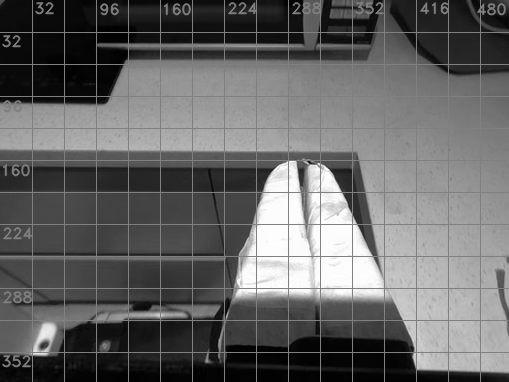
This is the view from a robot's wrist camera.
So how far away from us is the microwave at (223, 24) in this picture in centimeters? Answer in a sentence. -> The microwave at (223, 24) is at a depth of 56.0 cm.
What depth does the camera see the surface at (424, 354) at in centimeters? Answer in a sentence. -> In camera coordinates, the surface at (424, 354) has a depth of 33.3 cm.
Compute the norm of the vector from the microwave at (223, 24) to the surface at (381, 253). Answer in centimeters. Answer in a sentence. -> Taking depth into account, the microwave at (223, 24) and the surface at (381, 253) are 43.5 cm apart.
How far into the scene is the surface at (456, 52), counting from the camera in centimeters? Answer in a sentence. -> Seen from the camera, the surface at (456, 52) lies at a depth of 62.2 cm.
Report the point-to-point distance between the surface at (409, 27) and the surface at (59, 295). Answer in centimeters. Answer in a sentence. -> From the surface at (409, 27) to the surface at (59, 295) it is 118.0 cm.
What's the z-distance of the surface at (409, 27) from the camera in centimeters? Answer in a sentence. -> The camera sees the surface at (409, 27) at a depth of 66.2 cm.
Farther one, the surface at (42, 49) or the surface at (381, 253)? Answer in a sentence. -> Of the surface at (42, 49) and the surface at (381, 253), the one farther from the camera is the surface at (42, 49).
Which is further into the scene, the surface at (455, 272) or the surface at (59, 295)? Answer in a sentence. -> Ranking the surface at (455, 272) and the surface at (59, 295) by depth, the farther comes out as the surface at (59, 295).
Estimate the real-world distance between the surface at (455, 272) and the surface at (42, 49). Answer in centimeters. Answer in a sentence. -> Measured in 3D, the distance from the surface at (455, 272) to the surface at (42, 49) is 79.5 cm.
